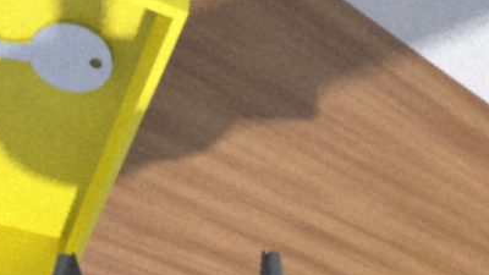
the key @ 48,51 left-right relation to gripper: left
the spot at 463,199 left-right relation to gripper: right
the spot at 246,86 left-right relation to gripper: right
